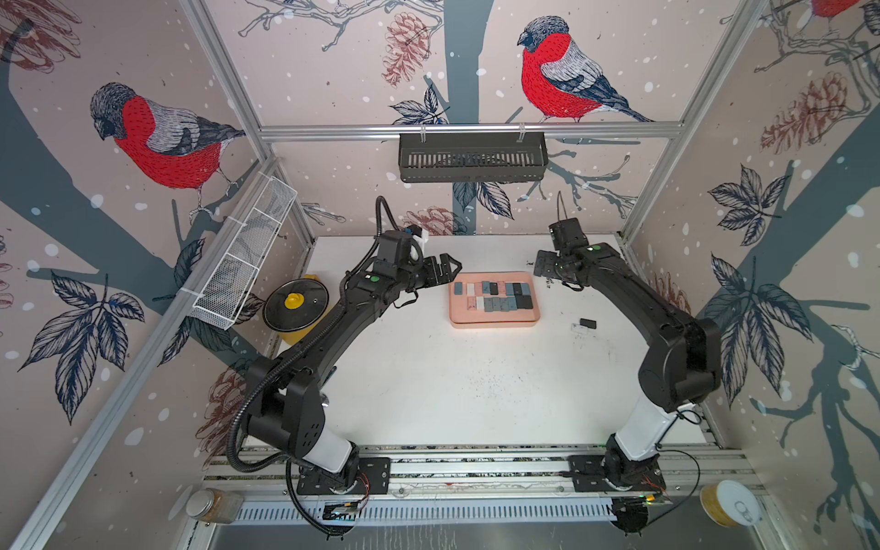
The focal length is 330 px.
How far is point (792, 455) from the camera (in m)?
0.656
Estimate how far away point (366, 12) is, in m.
0.766
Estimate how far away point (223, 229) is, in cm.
76.4
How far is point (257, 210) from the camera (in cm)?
85.1
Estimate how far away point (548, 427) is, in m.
0.831
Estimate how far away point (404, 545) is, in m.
0.671
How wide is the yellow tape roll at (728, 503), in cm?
10.1
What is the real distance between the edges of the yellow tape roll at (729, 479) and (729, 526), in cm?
8.4
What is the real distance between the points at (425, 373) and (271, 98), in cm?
85.0
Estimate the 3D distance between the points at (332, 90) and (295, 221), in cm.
49.4
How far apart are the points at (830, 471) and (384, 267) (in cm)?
87.9
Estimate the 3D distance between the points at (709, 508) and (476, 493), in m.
0.482
